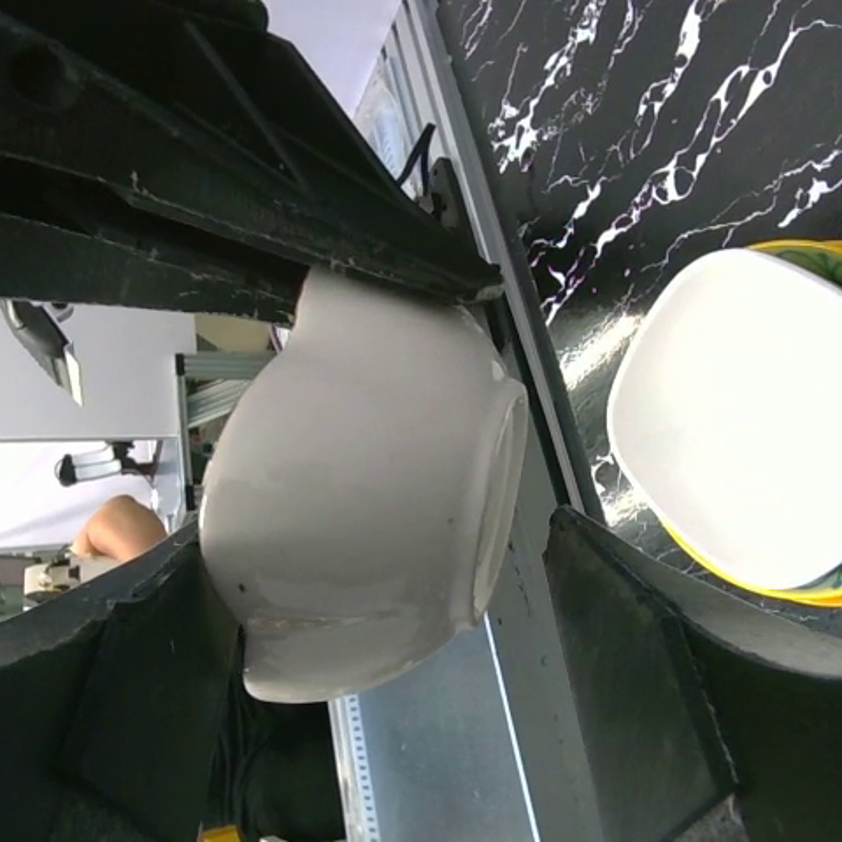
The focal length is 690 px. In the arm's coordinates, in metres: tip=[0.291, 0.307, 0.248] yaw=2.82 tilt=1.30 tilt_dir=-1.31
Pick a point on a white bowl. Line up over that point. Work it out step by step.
White bowl: at (777, 413)
Where the gripper would land: (810, 500)
Error right in the image ~ -0.006 m
Error up in the image ~ 0.028 m
Image right, in the arm's axes = (cos(yaw), sin(yaw)) = (cos(2.82), sin(2.82)) = (-0.949, 0.316)
Image up, in the arm's axes = (-sin(yaw), cos(yaw)) = (-0.316, -0.949)
Move = error right * image right + error up * image up = -0.006 * (-0.949, 0.316) + 0.028 * (-0.316, -0.949) = (-0.003, -0.028) m
Target = tip + move = (0.291, 0.307) + (-0.003, -0.028) = (0.288, 0.279) m
Distance to move = sqrt((-0.003)**2 + (-0.028)**2) = 0.028 m
Lined up to begin with (within 0.02 m)? 0.028 >= 0.02, so no
